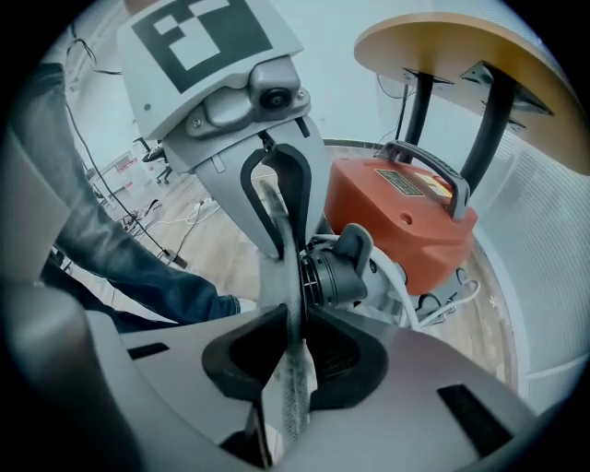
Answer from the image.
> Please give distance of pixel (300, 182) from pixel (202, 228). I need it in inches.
33.5
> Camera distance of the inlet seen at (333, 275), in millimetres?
118
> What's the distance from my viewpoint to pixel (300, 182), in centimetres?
10.7
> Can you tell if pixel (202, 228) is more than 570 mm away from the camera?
yes
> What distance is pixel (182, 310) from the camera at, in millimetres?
262
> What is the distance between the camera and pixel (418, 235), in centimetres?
9.0
